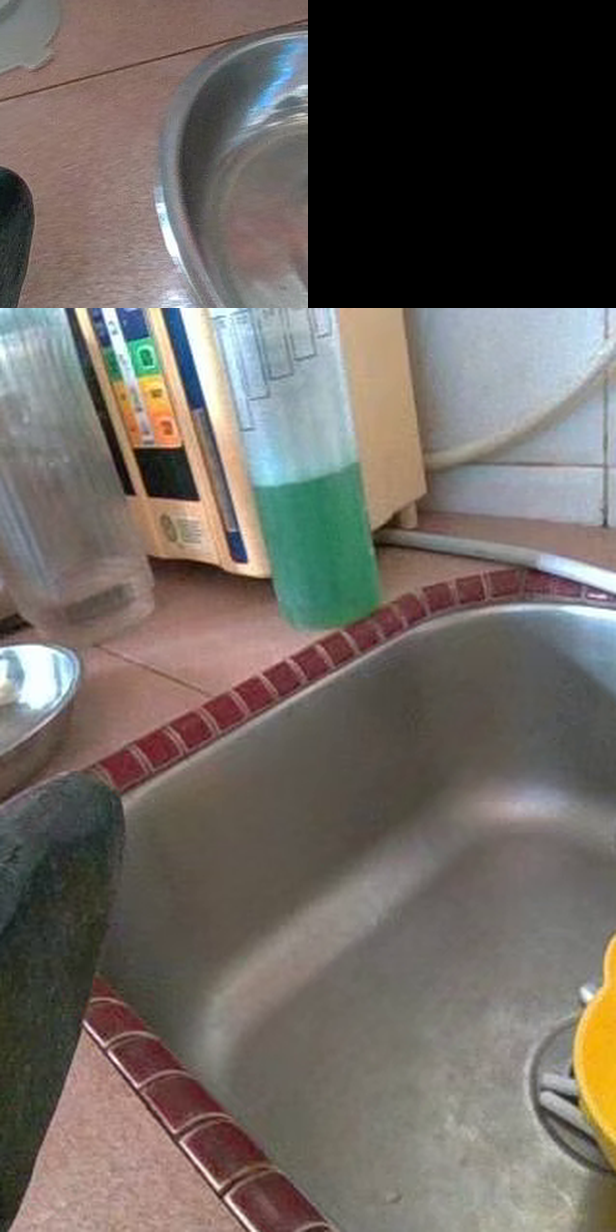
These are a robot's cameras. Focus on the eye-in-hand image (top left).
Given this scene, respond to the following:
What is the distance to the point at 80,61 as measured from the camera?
21.2 cm

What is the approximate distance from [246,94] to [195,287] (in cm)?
7.9

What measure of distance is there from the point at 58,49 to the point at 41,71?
16 millimetres

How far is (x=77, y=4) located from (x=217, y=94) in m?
0.095

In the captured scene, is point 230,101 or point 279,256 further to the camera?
point 230,101

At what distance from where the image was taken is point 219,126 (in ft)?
0.609

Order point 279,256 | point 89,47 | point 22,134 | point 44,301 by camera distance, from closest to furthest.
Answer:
point 44,301, point 279,256, point 22,134, point 89,47

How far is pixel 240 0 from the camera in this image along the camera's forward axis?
0.264m

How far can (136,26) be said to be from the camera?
0.234 meters

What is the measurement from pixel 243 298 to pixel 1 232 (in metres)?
0.090

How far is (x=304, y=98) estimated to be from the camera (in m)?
0.206

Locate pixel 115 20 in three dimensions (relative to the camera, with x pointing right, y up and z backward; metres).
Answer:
(-0.018, 0.062, -0.235)

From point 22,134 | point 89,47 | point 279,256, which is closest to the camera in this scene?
point 279,256

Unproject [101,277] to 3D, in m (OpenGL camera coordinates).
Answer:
(-0.015, -0.036, -0.147)

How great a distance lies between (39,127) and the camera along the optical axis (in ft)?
0.605

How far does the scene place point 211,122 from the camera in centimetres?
18.2

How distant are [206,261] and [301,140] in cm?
7.3

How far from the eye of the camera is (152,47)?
0.226m

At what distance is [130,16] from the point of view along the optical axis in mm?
240

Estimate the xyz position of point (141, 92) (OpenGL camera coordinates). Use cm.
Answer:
(-0.5, 2.5, -20.4)

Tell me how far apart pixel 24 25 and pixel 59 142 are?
0.065 m

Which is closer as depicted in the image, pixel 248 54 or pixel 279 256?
pixel 279 256

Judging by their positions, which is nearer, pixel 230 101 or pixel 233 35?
pixel 230 101
